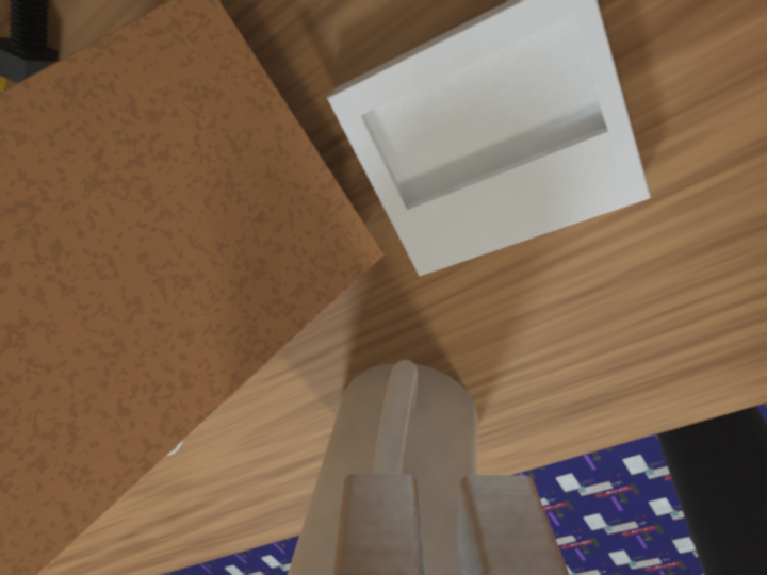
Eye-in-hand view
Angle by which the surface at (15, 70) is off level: 0 deg
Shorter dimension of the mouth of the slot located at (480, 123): 4 cm
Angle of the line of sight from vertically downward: 34 deg
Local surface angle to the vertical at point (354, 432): 0 deg
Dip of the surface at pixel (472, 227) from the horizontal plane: 0 deg
